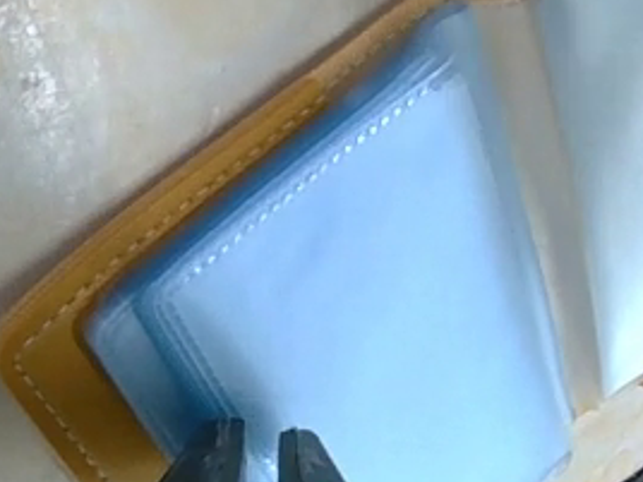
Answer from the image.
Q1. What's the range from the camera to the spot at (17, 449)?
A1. The spot at (17, 449) appears at a camera distance of 136 millimeters.

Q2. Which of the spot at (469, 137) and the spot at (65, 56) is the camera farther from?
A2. Of the two, the spot at (469, 137) and the spot at (65, 56), the farther is the spot at (469, 137).

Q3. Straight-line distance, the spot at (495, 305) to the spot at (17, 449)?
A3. The vector from the spot at (495, 305) to the spot at (17, 449) has a length of 80 millimeters.

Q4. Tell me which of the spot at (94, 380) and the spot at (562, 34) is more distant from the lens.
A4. Of the two, the spot at (94, 380) and the spot at (562, 34), the farther is the spot at (562, 34).

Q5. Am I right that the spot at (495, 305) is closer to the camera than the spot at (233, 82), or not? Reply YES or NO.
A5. NO

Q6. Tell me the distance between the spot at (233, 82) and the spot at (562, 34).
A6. The real-world distance between the spot at (233, 82) and the spot at (562, 34) is approximately 52 millimeters.

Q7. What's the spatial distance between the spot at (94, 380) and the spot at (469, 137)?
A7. Taking depth into account, the spot at (94, 380) and the spot at (469, 137) are 65 millimeters apart.

